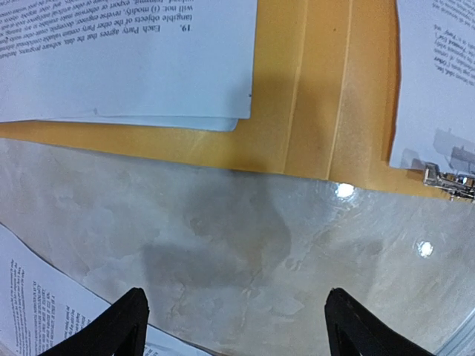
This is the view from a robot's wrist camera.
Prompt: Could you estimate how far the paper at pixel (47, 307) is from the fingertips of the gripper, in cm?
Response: Around 15.6 cm

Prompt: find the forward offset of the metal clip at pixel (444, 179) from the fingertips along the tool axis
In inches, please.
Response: Around 0.7 in

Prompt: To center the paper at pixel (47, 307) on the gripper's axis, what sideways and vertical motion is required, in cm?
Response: 14.2 cm to the left, 6.1 cm down

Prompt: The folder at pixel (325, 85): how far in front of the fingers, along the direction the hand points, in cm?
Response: Around 4.3 cm

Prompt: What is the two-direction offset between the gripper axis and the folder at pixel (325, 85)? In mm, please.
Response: 37 mm to the right, 80 mm up

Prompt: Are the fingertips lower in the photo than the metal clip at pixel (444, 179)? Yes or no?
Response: Yes

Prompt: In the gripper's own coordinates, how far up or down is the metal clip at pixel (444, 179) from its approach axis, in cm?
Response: 4.7 cm up

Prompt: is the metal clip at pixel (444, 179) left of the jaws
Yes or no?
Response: No

